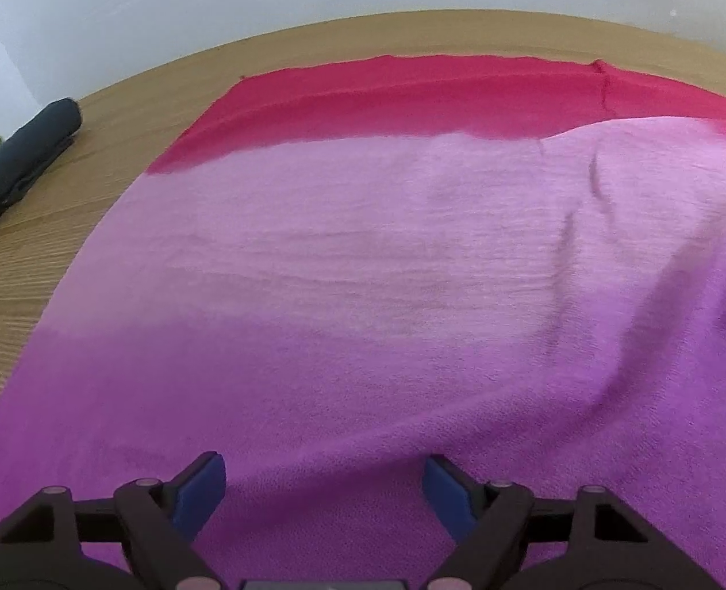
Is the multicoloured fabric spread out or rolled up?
It is spread out, with some wrinkles.
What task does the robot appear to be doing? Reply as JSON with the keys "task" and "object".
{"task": "handling or folding fabric", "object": "cloth"}
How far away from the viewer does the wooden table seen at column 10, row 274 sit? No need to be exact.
About 356mm
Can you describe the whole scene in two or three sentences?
A large piece of fabric, shading from red through pale pink to purple, covers most of a light wooden surface. A dark bundle sits on the wood at the left edge, and a pale area lies beyond the surface. Two black gripper fingers with blue pads reach in from the bottom.
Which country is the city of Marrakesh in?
Marrakesh is in Morocco.
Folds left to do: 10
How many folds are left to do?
10 folds
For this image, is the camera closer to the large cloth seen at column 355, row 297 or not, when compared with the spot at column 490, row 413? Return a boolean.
False
